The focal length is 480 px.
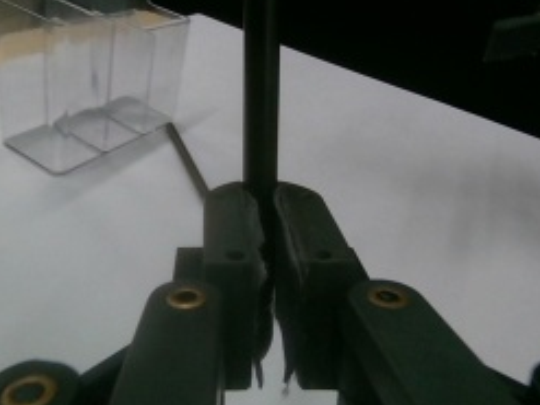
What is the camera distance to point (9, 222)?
0.248 m

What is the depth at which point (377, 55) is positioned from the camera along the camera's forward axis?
899mm

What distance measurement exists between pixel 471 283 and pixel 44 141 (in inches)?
11.18

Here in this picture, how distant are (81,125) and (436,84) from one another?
73.8 cm

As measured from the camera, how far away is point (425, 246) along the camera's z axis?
1.106ft

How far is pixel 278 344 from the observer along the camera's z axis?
0.768 ft

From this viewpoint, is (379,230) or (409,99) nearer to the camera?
(379,230)

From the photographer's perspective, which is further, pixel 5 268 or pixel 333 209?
pixel 333 209

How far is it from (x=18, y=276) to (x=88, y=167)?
0.343 feet

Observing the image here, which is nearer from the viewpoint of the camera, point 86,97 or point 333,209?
point 86,97

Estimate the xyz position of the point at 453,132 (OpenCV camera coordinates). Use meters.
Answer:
(0.188, -0.073, 0.515)

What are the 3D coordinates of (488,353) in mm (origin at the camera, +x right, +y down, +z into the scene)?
(116, 81, 271)

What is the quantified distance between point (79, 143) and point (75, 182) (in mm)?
25

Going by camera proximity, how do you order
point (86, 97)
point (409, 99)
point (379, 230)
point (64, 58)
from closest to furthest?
1. point (64, 58)
2. point (86, 97)
3. point (379, 230)
4. point (409, 99)

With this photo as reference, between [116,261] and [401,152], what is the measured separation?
0.957 ft

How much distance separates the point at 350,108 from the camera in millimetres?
503

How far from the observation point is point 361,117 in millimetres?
489

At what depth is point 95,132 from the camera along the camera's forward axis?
299mm

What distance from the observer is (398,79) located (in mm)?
902

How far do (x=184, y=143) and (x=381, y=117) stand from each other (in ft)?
0.752

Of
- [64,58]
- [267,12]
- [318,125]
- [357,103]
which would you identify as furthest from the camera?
[357,103]

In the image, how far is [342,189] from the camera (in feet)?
1.209

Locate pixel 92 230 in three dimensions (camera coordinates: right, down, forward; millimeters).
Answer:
(-101, 16, 261)
